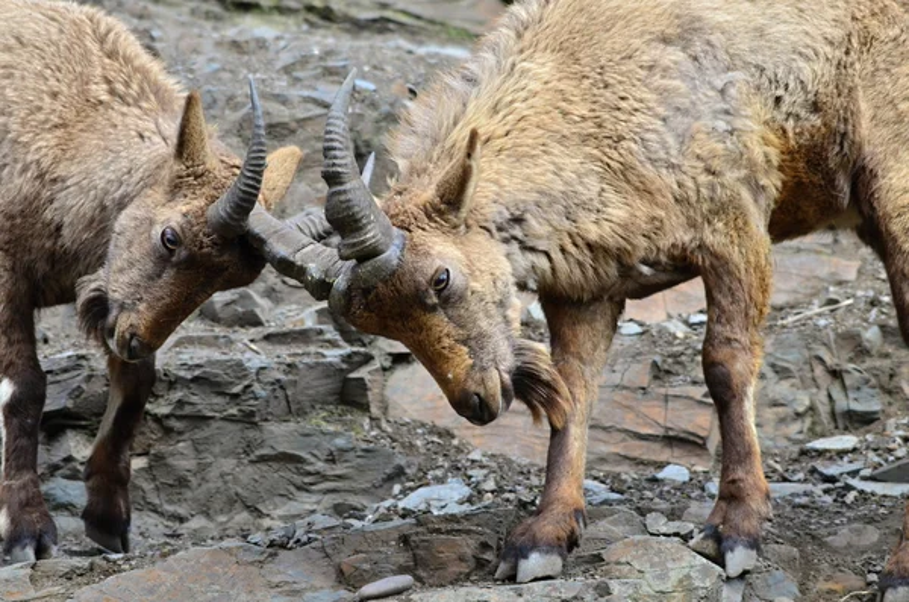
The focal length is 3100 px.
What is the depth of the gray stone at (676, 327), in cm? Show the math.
Endpoints: (664, 320), (687, 335)
Physical size ≈ 18.2 cm
Apparent size = √((687 − 664)² + (335 − 320)²) = 27 px
Distance = focal length × physical size / apparent size = 3100 × 18.2 / 27 = 2089.6 cm
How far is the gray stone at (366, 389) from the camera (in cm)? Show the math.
Endpoints: (374, 358), (374, 418)
Physical size ≈ 37.9 cm
Apparent size = 418 − 358 = 60 px
Distance = focal length × physical size / apparent size = 3100 × 37.9 / 60 = 1958.2 cm
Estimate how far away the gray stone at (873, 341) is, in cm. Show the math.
Endpoints: (874, 324), (874, 355)
Physical size ≈ 20.0 cm
Apparent size = 355 − 324 = 31 px
Distance = focal length × physical size / apparent size = 3100 × 20.0 / 31 = 2000.0 cm
